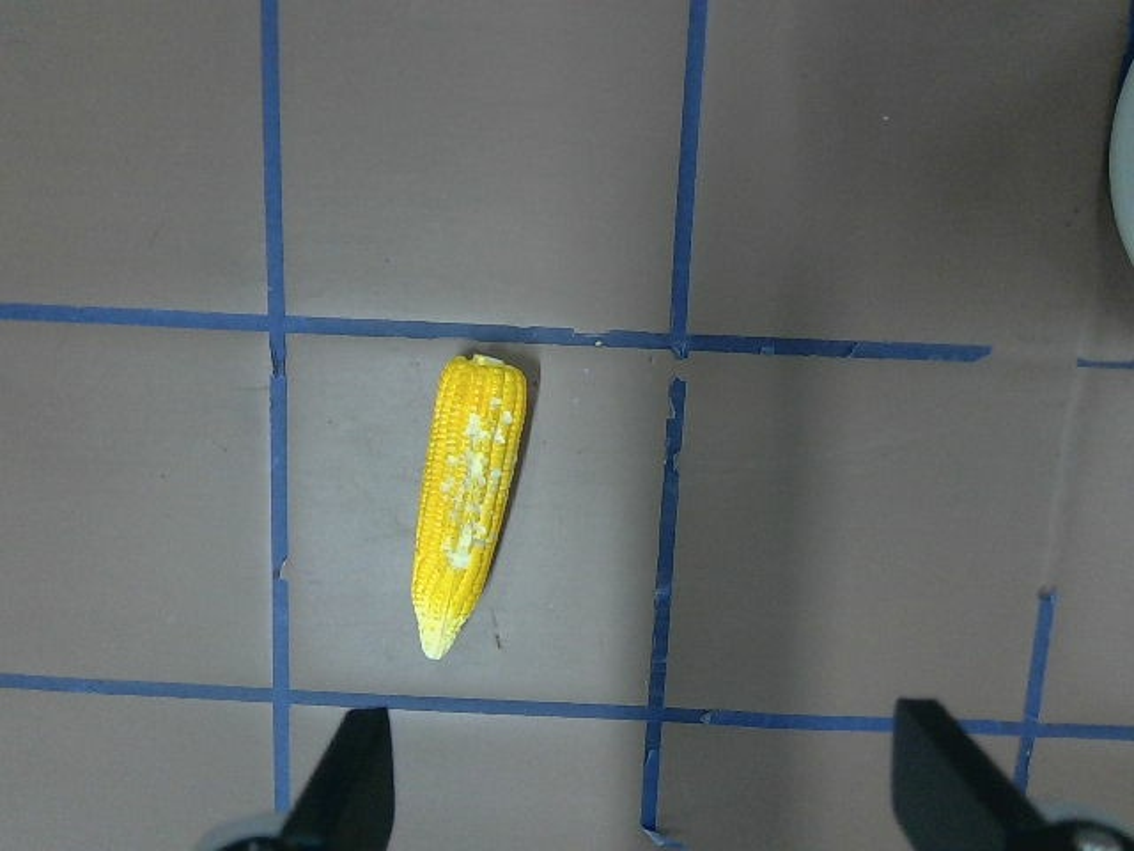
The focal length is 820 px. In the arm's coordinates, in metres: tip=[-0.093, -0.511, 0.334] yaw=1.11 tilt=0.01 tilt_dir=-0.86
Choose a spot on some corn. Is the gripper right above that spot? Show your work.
Corn: pixel (466, 502)
Spot straight below the gripper: (598, 454)
Gap right in the image ≈ -0.075 m
Gap up in the image ≈ -0.019 m
Image right, in the arm's axes = (cos(yaw), sin(yaw)) = (cos(1.11), sin(1.11)) = (0.445, 0.896)
Image up, in the arm's axes = (-sin(yaw), cos(yaw)) = (-0.896, 0.445)
Move = gap right * image right + gap up * image up = -0.075 * (0.445, 0.896) + (-0.019) * (-0.896, 0.445) = (-0.016, -0.076) m
Target = tip + move = (-0.093, -0.511) + (-0.016, -0.076) = (-0.109, -0.587) m
Distance to move = sqrt((-0.016)^2 + (-0.076)^2) = 0.078 m
Lined up (within 0.02 m)? 0.078 >= 0.02, so no
